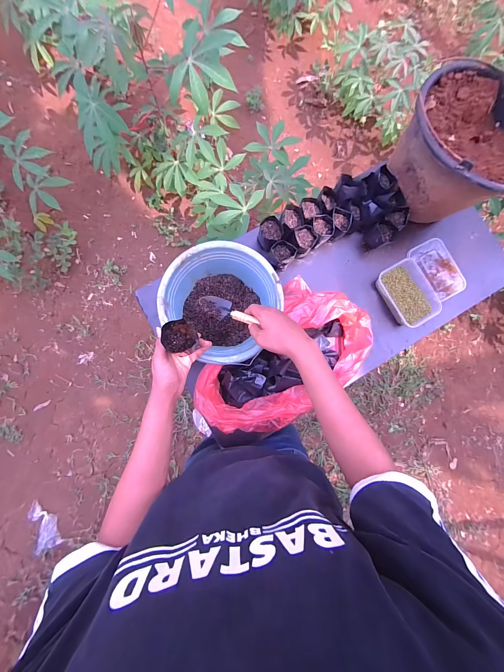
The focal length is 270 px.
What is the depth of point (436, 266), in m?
0.78
